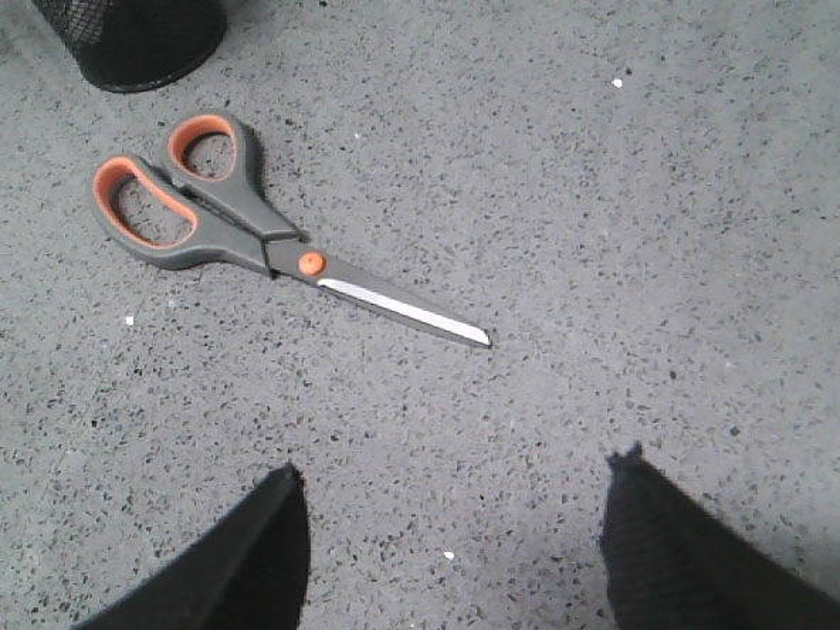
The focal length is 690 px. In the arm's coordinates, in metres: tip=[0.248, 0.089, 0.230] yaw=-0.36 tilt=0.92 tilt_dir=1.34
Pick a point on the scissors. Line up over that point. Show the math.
Scissors: at (247, 233)
Where the gripper would land: (531, 622)
Offset right in the picture: about -0.104 m
Offset up in the picture: about 0.155 m
Picture right, in the arm's axes = (cos(yaw), sin(yaw)) = (cos(-0.36), sin(-0.36)) = (0.936, -0.352)
Picture up, in the arm's axes = (-sin(yaw), cos(yaw)) = (0.352, 0.936)
Move = offset right * picture right + offset up * picture up = -0.104 * (0.936, -0.352) + 0.155 * (0.352, 0.936) = (-0.043, 0.182) m
Target = tip + move = (0.248, 0.089) + (-0.043, 0.182) = (0.205, 0.271) m
Distance to move = sqrt((-0.043)^2 + 0.182^2) = 0.187 m
Lined up before moving (within 0.02 m)? 0.187 >= 0.02, so no
